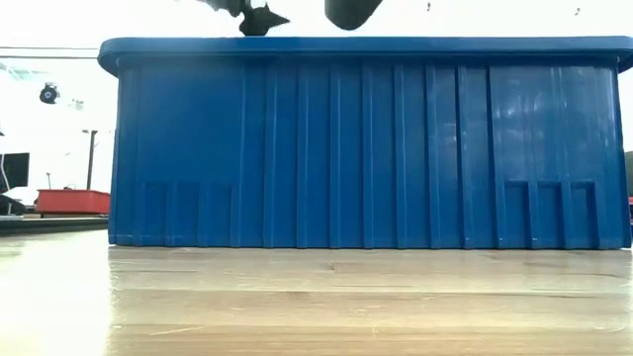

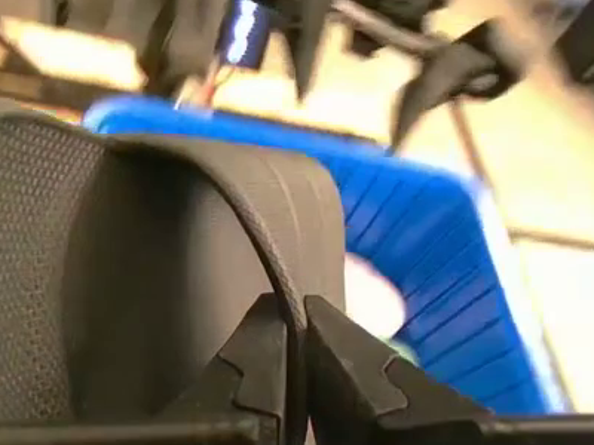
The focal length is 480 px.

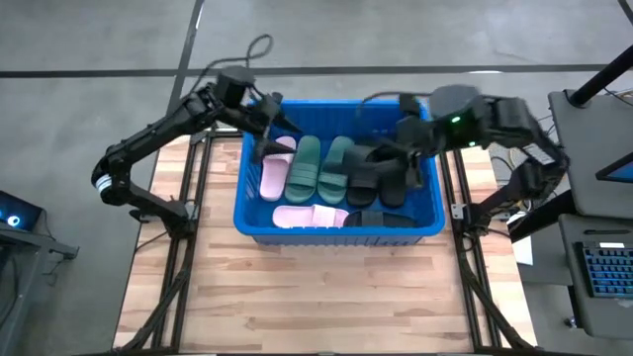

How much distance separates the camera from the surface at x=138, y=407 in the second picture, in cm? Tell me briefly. Roughly 12.6 centimeters from the viewpoint.
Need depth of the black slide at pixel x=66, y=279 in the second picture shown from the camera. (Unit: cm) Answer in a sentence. It's roughly 10.8 centimeters from the lens.
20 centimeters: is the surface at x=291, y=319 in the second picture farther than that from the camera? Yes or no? No.
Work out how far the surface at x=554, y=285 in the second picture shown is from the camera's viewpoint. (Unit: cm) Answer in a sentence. It's about 212.6 centimeters away.
